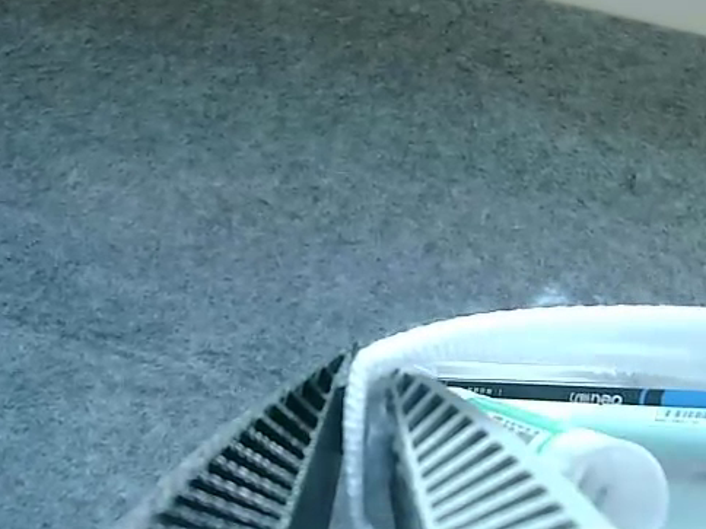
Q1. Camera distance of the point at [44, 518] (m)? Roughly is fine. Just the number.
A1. 0.25

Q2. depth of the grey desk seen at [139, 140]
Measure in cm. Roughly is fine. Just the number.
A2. 31

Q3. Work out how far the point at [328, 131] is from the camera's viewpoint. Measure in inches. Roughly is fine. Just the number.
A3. 13

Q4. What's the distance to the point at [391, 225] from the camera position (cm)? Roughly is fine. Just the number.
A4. 31

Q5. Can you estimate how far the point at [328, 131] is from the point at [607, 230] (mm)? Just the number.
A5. 146

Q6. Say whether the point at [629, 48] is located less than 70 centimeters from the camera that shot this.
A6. yes

